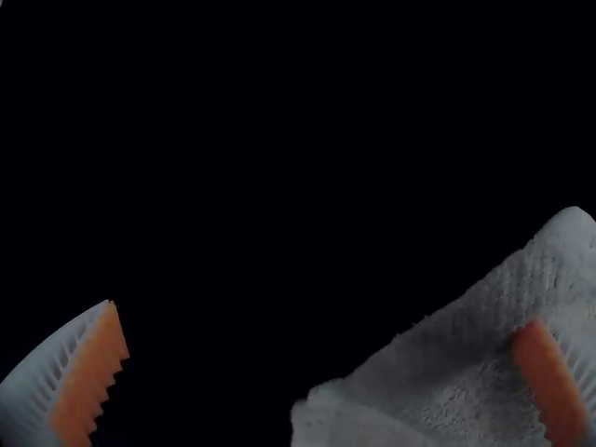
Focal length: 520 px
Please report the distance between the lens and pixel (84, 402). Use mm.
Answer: The camera is 100 millimeters from pixel (84, 402).
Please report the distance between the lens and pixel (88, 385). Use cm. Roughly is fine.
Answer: Its depth is about 10 centimeters.
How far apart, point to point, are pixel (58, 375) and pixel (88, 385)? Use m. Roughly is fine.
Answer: Estimated: 0.01 meters.
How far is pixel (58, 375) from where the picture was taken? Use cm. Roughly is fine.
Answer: The depth is 9 centimeters.
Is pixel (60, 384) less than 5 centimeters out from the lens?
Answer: no
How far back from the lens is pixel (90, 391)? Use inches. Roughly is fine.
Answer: Maybe 4 inches.
